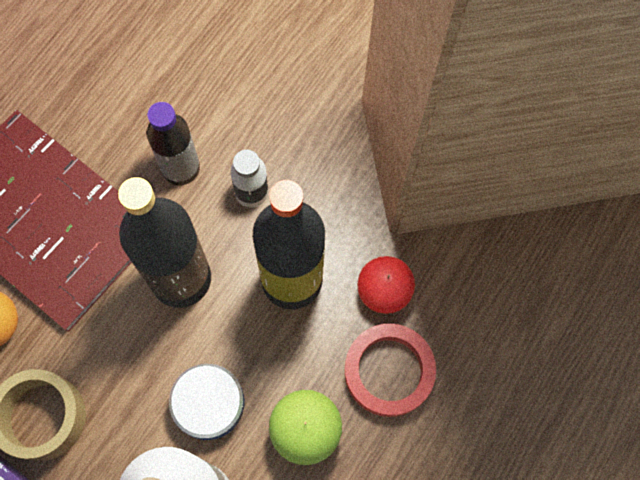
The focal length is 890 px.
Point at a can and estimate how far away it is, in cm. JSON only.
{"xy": [206, 401], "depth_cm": 101.7}
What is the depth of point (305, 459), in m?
0.977
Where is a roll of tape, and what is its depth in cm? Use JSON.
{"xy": [414, 346], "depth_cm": 105.0}
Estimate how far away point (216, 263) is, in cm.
110.2
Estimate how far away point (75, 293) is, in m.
1.072
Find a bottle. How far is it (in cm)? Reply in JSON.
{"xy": [163, 245], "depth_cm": 88.6}
